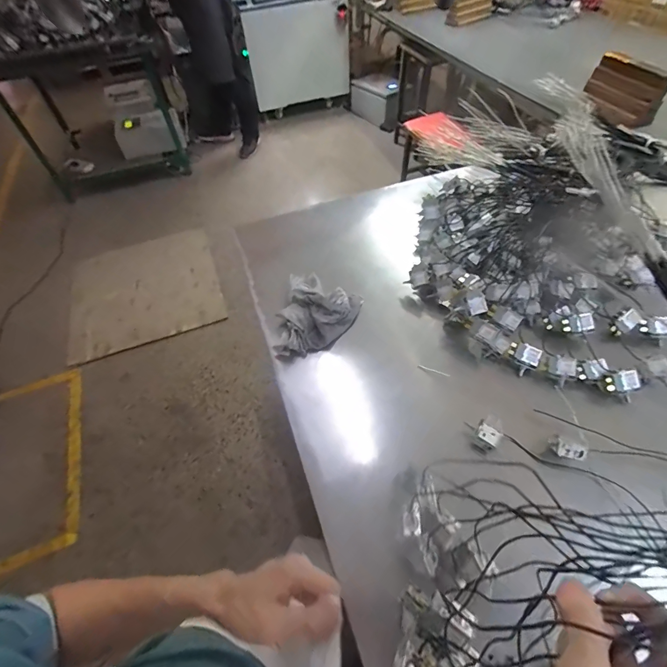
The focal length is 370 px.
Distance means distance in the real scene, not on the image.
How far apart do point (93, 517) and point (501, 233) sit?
4.953ft

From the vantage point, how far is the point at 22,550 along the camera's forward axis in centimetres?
114.9

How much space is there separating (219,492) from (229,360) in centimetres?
54.7

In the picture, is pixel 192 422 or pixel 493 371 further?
pixel 192 422

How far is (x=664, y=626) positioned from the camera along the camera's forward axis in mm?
235

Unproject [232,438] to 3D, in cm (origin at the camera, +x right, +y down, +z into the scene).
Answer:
(-37.8, 39.6, 137.4)

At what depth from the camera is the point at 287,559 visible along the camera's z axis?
0.359 metres

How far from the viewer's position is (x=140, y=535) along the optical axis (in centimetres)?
121.7

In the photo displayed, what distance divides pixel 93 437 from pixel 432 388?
1349 millimetres

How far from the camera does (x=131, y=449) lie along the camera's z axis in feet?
4.483

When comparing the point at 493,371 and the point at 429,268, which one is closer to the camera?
the point at 493,371

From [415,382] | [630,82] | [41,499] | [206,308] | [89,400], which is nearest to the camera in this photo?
[415,382]

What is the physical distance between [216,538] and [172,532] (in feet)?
0.502

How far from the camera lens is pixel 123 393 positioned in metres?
1.502

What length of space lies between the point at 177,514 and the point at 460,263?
121.4cm

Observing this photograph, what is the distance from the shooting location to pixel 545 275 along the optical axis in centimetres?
74.7

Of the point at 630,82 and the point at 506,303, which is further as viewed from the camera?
the point at 630,82

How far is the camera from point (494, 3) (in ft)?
6.418

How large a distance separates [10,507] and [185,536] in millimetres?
610

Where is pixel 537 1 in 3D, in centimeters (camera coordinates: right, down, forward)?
(109.0, -177.4, 195.5)

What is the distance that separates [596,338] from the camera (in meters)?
0.709

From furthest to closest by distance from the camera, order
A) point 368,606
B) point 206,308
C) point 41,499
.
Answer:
point 206,308 > point 41,499 > point 368,606

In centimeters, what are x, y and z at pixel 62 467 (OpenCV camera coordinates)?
(-98.1, 48.5, 132.5)
